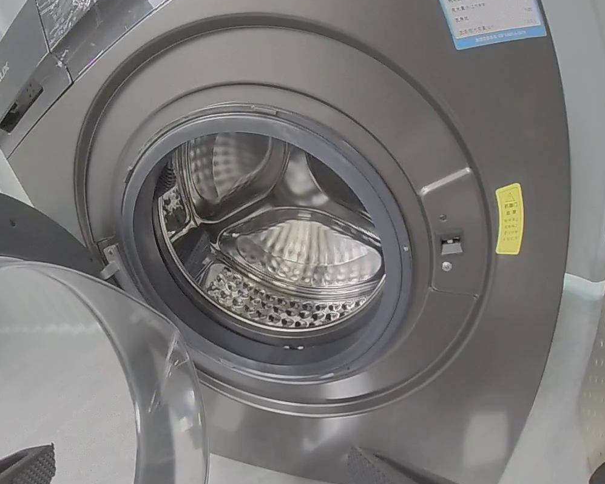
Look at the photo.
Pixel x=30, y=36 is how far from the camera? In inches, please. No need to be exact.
I'd say 9 inches.
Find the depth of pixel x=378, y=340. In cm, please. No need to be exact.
I'd say 31 centimetres.
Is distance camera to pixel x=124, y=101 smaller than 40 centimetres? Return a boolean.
True
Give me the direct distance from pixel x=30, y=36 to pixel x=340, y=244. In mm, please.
approx 553 millimetres
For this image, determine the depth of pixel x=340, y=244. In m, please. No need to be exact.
Around 0.60 metres.
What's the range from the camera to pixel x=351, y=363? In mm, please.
It's 331 millimetres away.
